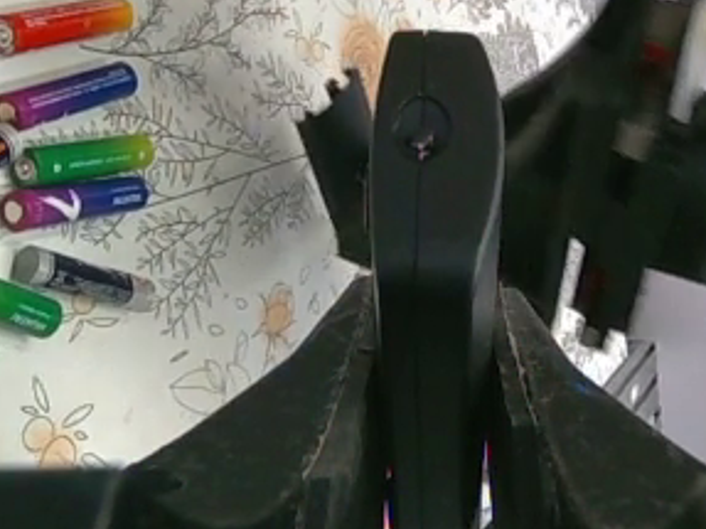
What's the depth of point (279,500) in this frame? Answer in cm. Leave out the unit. 7
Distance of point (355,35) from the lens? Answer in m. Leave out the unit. 0.40
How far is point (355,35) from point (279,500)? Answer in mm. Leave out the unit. 346
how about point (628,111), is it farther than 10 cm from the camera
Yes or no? yes
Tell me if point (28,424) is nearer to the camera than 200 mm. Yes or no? no
